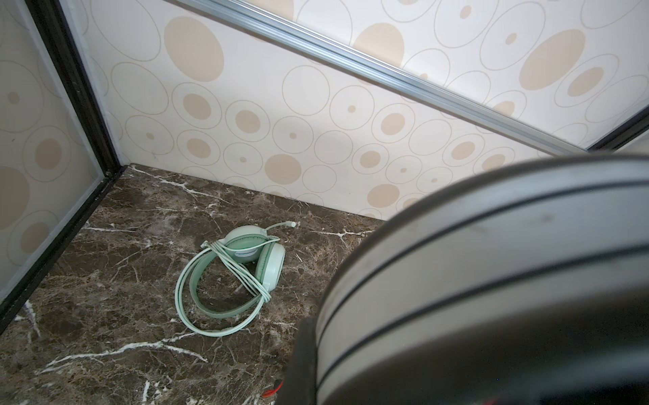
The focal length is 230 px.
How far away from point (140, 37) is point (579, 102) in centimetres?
93.6

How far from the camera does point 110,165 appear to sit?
22.93 inches

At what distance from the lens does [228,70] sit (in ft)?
1.519

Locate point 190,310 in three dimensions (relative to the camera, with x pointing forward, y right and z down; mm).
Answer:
(459, -264, 204)

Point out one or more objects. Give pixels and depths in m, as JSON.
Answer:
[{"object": "mint-green headset", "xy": [246, 245], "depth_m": 0.486}]

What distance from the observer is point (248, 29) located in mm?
411

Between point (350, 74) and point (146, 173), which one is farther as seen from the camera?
point (146, 173)

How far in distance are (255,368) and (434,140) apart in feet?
2.094

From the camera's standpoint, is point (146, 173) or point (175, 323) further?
point (146, 173)

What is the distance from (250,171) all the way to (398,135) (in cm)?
41.7

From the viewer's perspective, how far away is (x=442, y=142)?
597mm

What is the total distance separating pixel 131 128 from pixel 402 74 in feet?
2.064

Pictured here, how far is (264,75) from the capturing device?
0.472 meters

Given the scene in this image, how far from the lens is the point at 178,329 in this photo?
0.433 m

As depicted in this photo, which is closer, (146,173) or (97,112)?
(97,112)

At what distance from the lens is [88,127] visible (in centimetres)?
50.6

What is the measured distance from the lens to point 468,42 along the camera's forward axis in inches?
16.96

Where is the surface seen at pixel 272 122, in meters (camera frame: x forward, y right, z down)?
(0.549, -0.118, -0.181)
